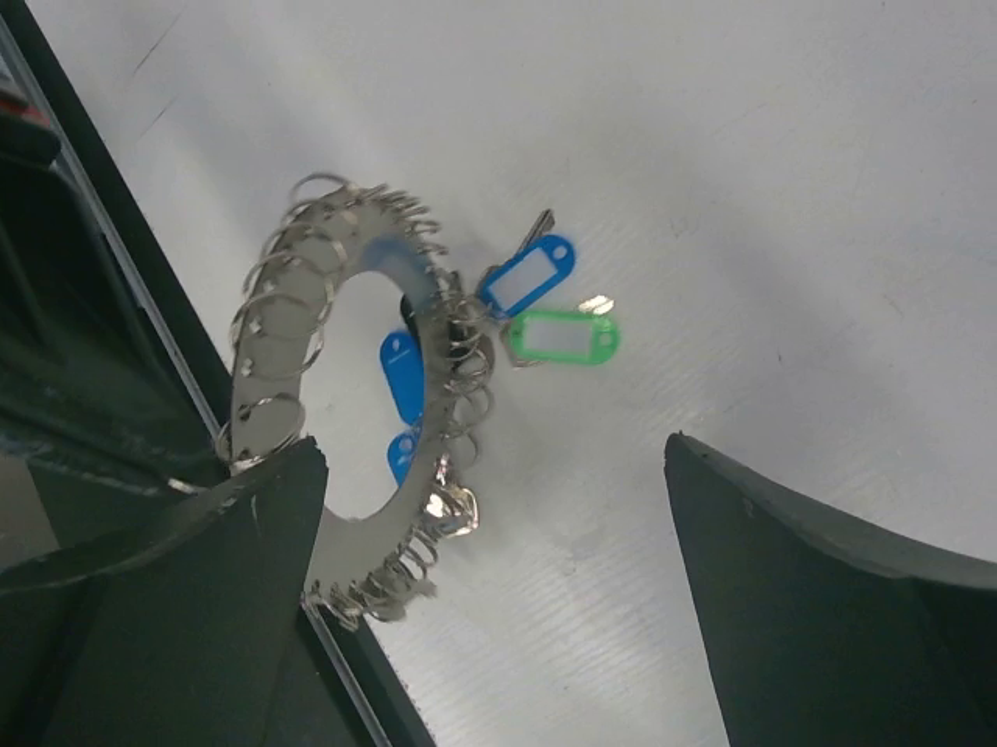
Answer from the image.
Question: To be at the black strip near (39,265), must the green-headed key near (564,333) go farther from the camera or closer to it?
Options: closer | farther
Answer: closer

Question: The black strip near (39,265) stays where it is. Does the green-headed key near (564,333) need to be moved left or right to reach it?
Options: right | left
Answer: left

